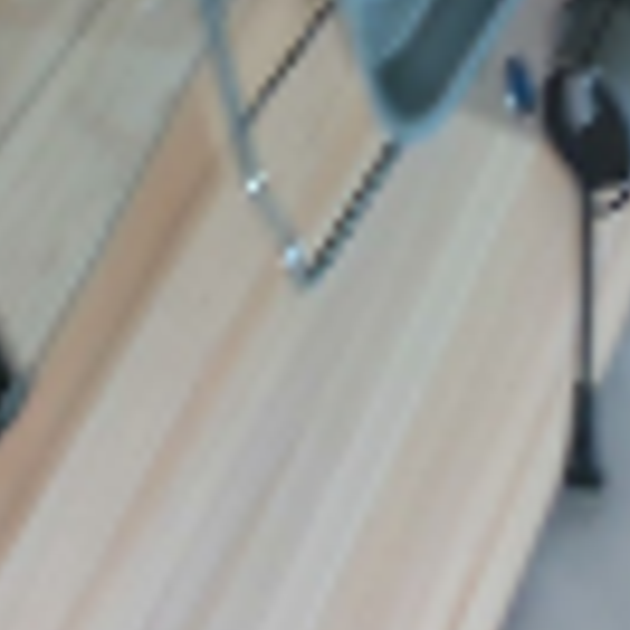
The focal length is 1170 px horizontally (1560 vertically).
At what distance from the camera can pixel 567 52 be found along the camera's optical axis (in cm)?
31.8

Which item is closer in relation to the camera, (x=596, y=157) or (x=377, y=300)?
(x=596, y=157)

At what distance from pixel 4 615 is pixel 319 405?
168 millimetres

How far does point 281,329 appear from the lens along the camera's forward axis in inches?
17.86

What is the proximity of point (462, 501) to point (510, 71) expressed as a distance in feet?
1.01

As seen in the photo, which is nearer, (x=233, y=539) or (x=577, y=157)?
(x=577, y=157)

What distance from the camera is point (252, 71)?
39.8 centimetres

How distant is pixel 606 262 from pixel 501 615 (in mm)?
174

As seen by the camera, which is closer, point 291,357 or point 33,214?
point 33,214

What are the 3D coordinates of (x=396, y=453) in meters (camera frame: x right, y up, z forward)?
(0.038, -0.049, 0.561)

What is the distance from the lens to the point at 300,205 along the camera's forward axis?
444mm

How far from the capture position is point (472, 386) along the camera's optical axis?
0.62m

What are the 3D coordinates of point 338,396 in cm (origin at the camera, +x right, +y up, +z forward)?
(1.0, -2.6, 50.4)

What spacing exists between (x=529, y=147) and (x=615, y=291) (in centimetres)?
19.0

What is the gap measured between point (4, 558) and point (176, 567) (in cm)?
8.9

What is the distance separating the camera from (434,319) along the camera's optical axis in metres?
0.56

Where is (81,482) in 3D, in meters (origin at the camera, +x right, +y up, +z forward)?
(-0.074, -0.040, 0.376)

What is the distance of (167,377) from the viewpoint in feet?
1.32

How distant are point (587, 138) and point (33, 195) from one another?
0.504 feet

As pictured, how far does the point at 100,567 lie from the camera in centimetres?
39.4

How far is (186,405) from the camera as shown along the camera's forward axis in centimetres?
41.3
